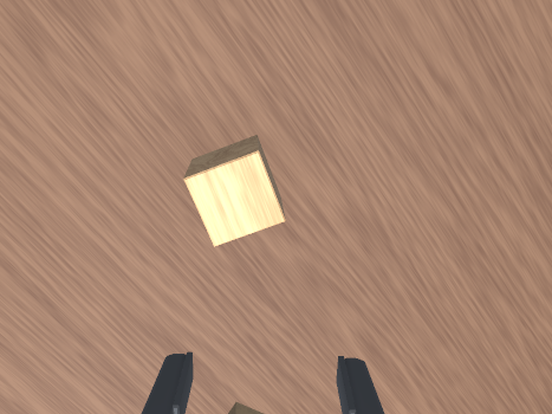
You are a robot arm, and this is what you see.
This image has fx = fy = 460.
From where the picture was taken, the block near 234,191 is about 212 mm away.
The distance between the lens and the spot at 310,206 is 257 mm.
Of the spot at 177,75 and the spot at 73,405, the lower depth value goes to the spot at 177,75.
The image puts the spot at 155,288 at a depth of 270 mm.
